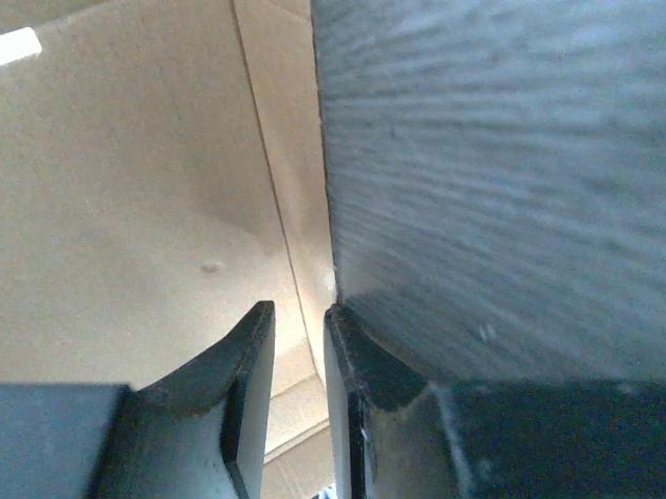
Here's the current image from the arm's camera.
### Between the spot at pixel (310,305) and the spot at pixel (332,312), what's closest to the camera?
the spot at pixel (332,312)

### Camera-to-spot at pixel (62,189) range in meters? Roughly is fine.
approx. 0.12 meters

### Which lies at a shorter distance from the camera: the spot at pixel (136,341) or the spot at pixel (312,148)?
the spot at pixel (312,148)

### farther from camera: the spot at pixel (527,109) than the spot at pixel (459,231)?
nope

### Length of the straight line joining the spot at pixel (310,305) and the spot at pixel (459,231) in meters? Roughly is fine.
approx. 0.10 meters

